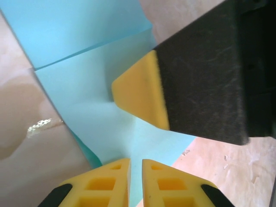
1. Identify the one closer to the camera: the point at (124, 188) or the sheet @ (86, 38).
(A) the point at (124, 188)
(B) the sheet @ (86, 38)
A
2. What's the z-distance of the point at (193, 189) from the camera?
(A) 6 centimetres
(B) 39 centimetres
(C) 11 centimetres
(D) 21 centimetres
A
3. Order the point at (87, 68) and the point at (31, 167) by distance to the camera: which is closest?
(A) the point at (87, 68)
(B) the point at (31, 167)
B
4. I'm checking: the point at (181, 83) further than 4 centimetres from the camera?
(A) Yes
(B) No
A
5. How far is the point at (41, 20) from where the picture was taken?
(A) 17 centimetres
(B) 9 centimetres
B
6. If I'm looking through this camera, how far away is the point at (16, 177)?
(A) 11 centimetres
(B) 7 centimetres
B
7. Calculate the distance from the sheet @ (86, 38) to the point at (124, 188).
(A) 2 centimetres
(B) 8 centimetres
(C) 4 centimetres
(D) 18 centimetres
B
